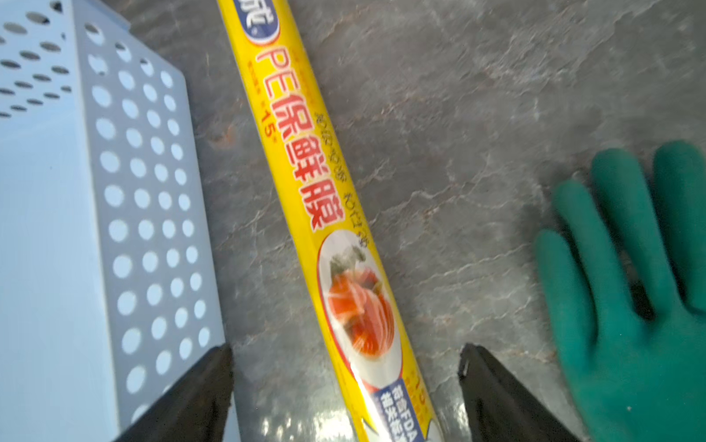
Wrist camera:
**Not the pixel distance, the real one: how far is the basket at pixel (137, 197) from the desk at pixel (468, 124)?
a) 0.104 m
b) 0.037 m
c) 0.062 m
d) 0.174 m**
d) 0.174 m

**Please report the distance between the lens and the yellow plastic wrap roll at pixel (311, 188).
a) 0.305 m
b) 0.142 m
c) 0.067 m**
b) 0.142 m

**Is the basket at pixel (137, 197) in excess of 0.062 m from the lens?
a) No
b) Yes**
b) Yes

